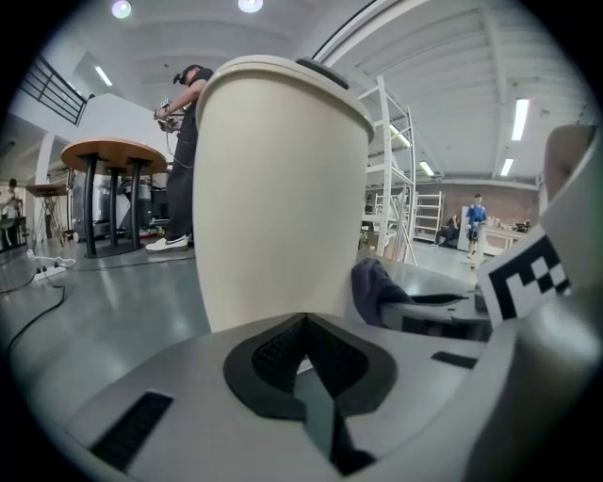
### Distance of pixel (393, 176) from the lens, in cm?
115.5 cm.

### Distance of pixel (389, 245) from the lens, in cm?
123.9 cm.

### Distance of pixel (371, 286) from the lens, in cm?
17.0 cm.

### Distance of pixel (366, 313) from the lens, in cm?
16.5 cm.

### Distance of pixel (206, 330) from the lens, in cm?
26.0 cm.

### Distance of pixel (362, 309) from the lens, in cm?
17.1 cm.

